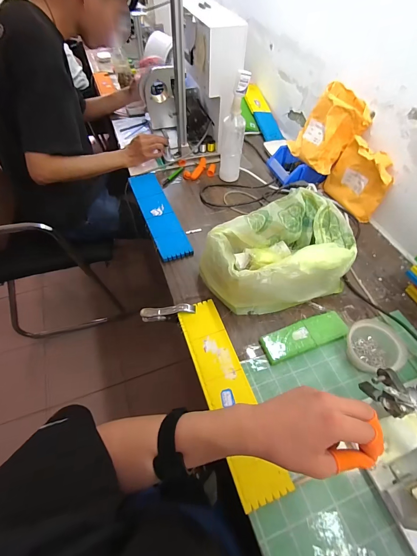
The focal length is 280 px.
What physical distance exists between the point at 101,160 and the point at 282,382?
2.638 ft

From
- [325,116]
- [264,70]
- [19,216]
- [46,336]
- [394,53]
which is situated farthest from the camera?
[46,336]

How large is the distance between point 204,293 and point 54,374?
0.927 m

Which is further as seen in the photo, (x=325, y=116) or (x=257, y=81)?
(x=257, y=81)

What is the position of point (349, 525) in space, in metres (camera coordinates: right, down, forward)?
(0.200, 0.351, 0.395)

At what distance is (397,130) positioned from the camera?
2.123 feet

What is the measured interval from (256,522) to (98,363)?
3.242 ft

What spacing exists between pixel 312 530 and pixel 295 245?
51.0 centimetres

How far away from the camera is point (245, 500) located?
40.1cm

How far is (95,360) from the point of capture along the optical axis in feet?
4.002

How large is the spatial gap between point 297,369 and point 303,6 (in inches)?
40.92

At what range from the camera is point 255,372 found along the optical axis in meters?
0.523

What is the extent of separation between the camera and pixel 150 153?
86.1 centimetres

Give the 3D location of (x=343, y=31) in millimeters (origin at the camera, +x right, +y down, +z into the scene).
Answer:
(351, -640, 724)

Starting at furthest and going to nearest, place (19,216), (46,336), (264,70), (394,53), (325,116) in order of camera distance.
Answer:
(46,336)
(264,70)
(19,216)
(325,116)
(394,53)

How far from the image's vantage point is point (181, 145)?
2.865 ft

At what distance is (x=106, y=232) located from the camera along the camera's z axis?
0.965 m

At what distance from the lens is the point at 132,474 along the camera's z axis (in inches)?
12.45

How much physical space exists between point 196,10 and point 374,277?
0.839 meters

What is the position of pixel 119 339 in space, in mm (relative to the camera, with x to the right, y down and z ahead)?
(-411, 281, 1282)

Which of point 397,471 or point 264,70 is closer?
point 397,471

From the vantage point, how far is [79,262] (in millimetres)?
963
